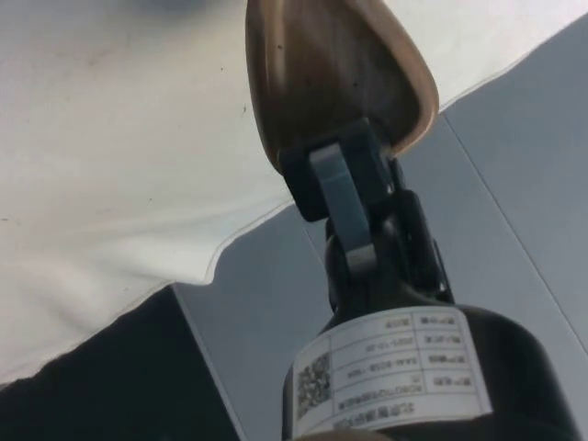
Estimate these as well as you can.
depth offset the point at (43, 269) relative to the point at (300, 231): -908 millimeters
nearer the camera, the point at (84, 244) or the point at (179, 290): the point at (84, 244)
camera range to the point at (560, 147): 1146 millimeters
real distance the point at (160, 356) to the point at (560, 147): 1129 millimeters
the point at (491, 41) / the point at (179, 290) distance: 1230 millimeters
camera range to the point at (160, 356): 1557 millimeters
